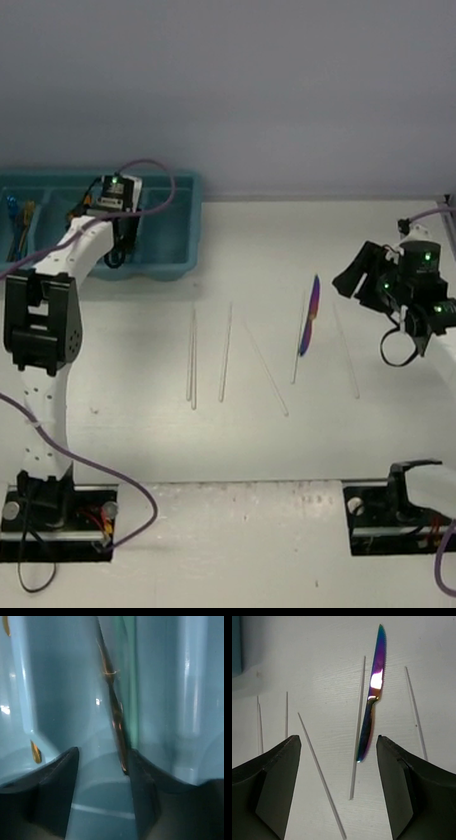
camera to the knife near (373, 690) distance pls
I need it in cm. Digits only.
32.6

Which side of the fingers is the knife near (373, 690) on, and how far over? I need it in cm.
5.4 right

